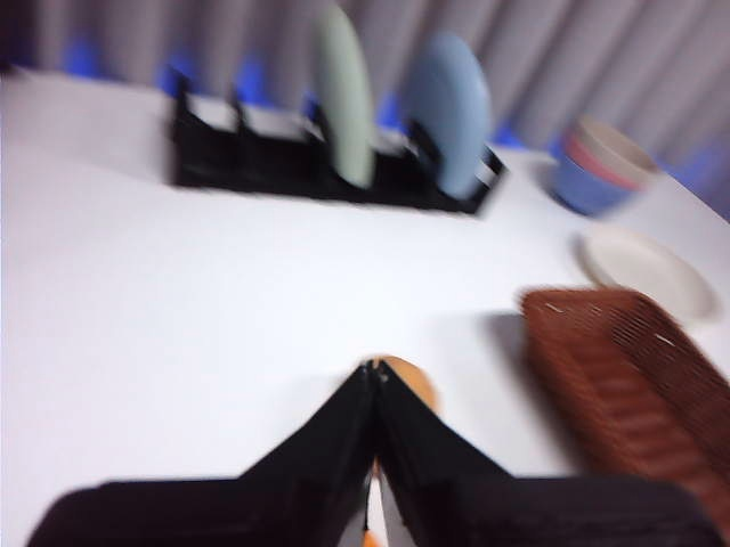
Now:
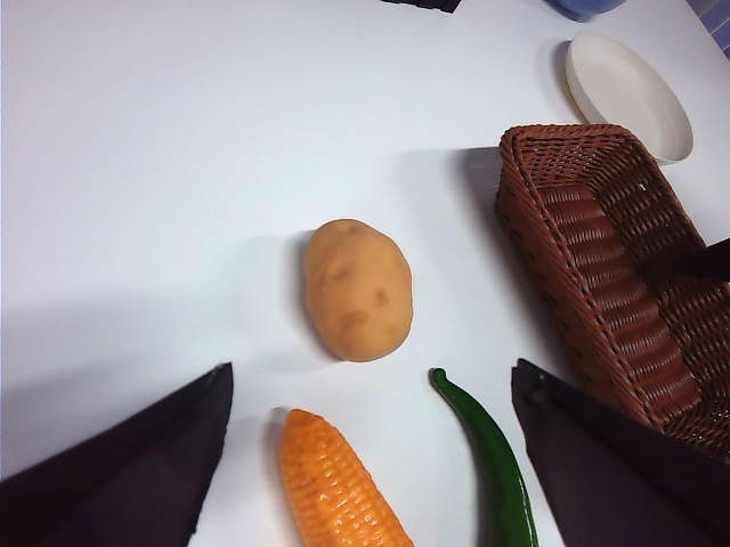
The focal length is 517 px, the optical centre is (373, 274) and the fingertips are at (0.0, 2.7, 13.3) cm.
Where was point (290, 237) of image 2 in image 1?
[332, 374]
